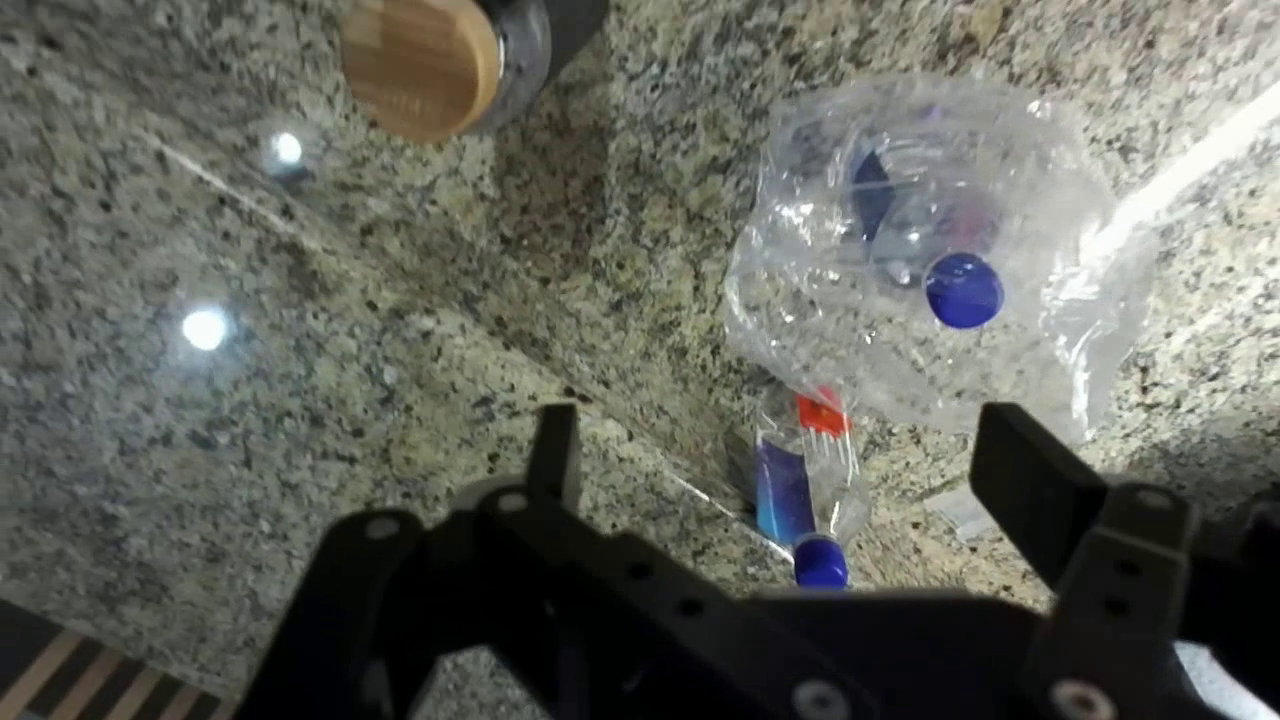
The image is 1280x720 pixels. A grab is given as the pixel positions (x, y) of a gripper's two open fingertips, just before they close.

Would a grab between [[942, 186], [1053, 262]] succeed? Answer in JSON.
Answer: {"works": false, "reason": "slips"}

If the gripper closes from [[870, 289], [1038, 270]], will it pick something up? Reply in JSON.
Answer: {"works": true}

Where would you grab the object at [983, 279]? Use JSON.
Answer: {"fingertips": [[880, 307], [1027, 234]]}

